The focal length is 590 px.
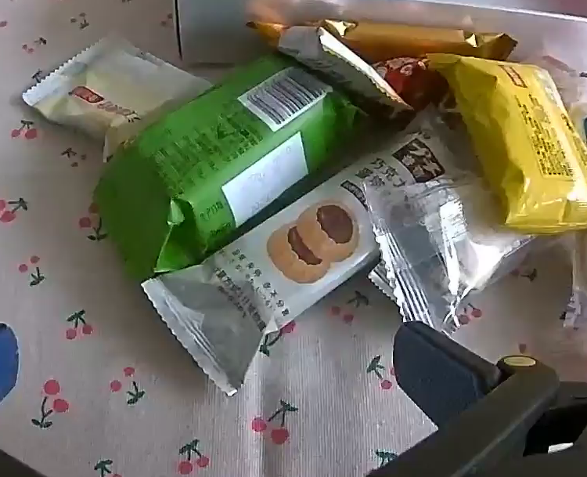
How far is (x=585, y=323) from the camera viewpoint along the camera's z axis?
22.4cm

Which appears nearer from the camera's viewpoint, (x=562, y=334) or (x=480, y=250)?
(x=480, y=250)

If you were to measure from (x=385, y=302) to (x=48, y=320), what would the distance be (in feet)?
0.428

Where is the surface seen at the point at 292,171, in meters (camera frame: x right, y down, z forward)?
(0.000, -0.025, 0.223)

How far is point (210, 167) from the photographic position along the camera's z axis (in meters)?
0.202

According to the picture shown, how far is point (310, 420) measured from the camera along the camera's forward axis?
0.199 meters

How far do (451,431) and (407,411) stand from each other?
13.1 centimetres

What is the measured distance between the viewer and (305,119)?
0.708 ft

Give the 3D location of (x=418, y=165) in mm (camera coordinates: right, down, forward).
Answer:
(49, -27, 221)

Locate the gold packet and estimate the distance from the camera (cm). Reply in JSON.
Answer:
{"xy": [406, 40], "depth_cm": 25.4}

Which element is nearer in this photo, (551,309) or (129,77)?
(551,309)

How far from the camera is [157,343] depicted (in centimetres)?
21.1

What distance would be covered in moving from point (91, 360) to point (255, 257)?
7.3 cm

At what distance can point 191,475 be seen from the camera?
0.612ft

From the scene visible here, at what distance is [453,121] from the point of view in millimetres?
236

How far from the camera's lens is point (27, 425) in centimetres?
18.9

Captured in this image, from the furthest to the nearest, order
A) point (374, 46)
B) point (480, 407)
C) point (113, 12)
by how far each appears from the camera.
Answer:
point (113, 12) > point (374, 46) > point (480, 407)

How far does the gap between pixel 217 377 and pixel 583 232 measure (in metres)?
0.152
